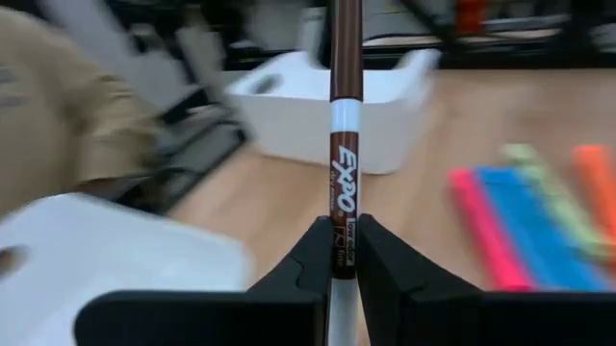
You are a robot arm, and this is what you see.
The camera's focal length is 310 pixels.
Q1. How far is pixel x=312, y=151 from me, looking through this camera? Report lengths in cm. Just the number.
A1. 32.2

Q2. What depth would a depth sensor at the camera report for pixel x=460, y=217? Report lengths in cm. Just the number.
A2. 24.6

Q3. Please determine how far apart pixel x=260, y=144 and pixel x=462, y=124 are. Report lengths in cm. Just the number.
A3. 23.0

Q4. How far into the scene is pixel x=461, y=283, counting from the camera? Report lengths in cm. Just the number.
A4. 6.2

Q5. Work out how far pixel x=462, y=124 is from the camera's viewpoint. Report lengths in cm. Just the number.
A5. 35.3

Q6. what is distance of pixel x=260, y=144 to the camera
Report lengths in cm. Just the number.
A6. 35.5

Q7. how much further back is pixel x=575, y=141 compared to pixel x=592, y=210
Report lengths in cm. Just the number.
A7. 7.4

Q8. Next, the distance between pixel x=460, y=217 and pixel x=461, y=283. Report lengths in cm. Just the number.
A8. 20.5

